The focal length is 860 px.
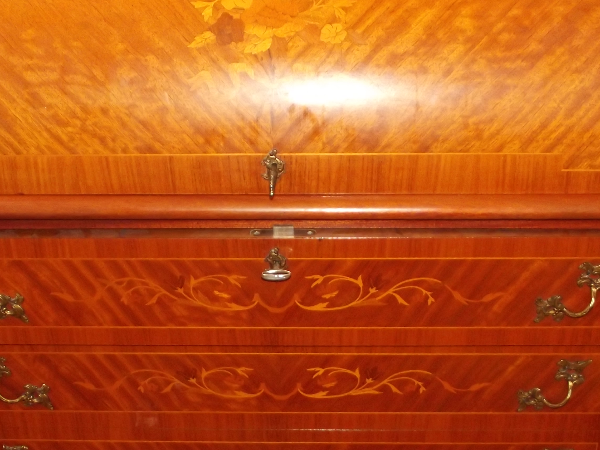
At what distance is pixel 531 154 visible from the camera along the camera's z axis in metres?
1.34

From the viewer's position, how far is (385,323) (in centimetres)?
148

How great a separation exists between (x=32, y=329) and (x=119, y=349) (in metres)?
0.15

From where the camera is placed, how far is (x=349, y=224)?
138cm

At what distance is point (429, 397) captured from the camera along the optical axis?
5.13 feet

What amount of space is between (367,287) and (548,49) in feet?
1.56

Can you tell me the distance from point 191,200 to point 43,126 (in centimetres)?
26

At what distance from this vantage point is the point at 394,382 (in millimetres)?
1549

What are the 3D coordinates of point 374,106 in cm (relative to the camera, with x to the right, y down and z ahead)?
(12, -18, 134)

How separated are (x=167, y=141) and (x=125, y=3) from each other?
0.23 metres

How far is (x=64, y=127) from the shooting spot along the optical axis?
136 centimetres

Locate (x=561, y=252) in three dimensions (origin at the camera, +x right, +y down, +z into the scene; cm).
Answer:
(43, 5, 140)

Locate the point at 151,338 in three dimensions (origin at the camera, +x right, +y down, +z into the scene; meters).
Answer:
(-0.26, 0.20, 1.51)

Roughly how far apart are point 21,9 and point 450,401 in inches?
39.3

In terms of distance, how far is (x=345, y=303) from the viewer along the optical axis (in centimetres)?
146

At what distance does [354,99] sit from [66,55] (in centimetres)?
46

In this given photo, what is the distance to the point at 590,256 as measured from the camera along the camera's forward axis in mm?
1404

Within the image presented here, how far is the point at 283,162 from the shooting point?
4.44 feet
